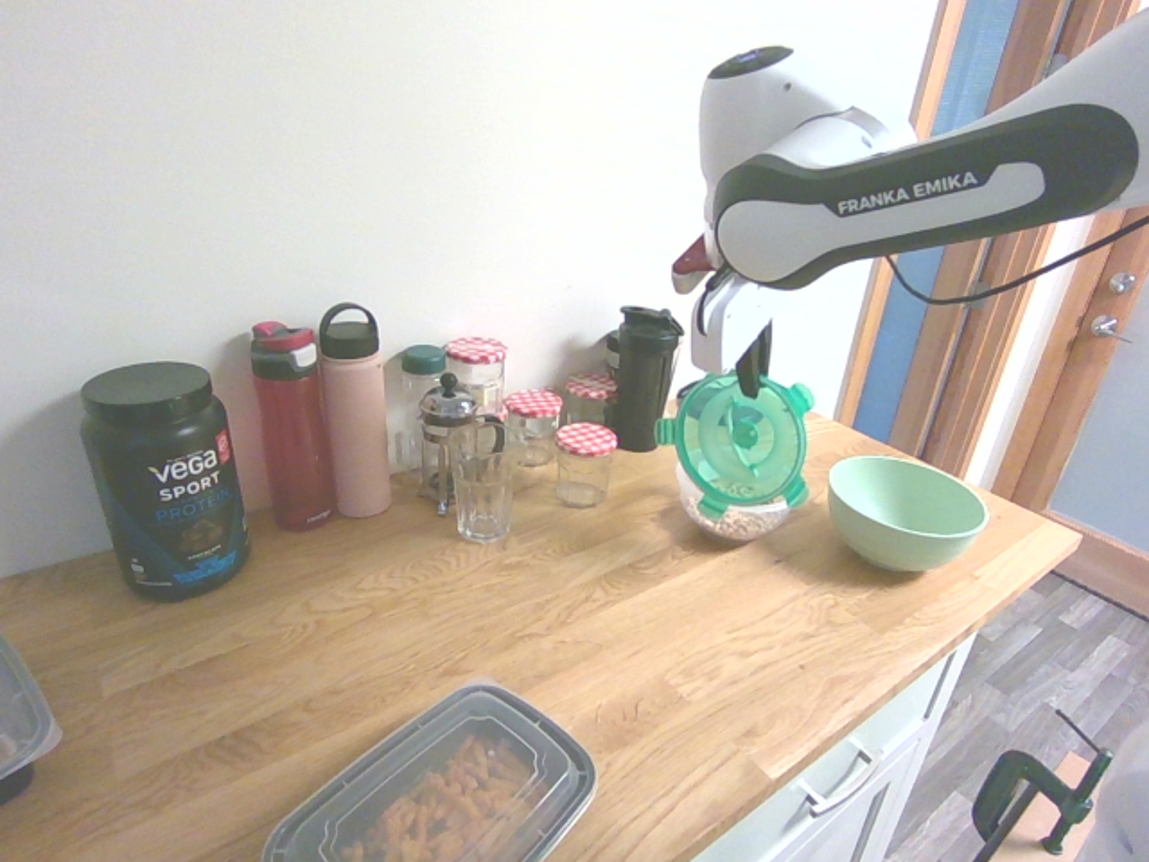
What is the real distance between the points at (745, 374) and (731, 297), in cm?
16.0
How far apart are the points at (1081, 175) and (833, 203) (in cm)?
13.0
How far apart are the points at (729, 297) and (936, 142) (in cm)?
24.1
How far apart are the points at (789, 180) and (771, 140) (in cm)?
11.3
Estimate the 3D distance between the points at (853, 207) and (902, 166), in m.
0.036
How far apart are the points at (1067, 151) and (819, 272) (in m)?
0.156
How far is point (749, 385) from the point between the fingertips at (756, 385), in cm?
1.2
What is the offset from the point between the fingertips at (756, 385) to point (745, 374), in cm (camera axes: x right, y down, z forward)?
-1.7, -1.1, -1.9
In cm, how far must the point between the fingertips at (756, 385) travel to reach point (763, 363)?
4.0
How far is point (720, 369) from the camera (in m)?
0.663
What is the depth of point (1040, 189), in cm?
37.8
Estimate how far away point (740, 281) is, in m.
0.646
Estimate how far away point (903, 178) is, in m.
0.415
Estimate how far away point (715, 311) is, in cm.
63.1
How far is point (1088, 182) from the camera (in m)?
0.363
